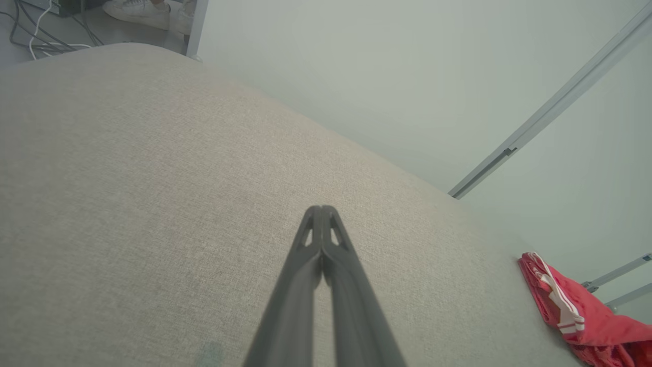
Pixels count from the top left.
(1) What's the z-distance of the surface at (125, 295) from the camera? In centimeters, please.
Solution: 16.1 cm from the camera.
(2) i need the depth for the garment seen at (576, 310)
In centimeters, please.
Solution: It's roughly 35.7 cm from the lens.
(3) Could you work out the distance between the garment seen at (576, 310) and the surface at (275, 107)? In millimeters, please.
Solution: The distance is about 579 mm.
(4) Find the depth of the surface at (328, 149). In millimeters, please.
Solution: Roughly 418 mm from the viewpoint.
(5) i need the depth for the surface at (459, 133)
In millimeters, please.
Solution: Close to 795 mm.
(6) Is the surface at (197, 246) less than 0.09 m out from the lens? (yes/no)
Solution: No
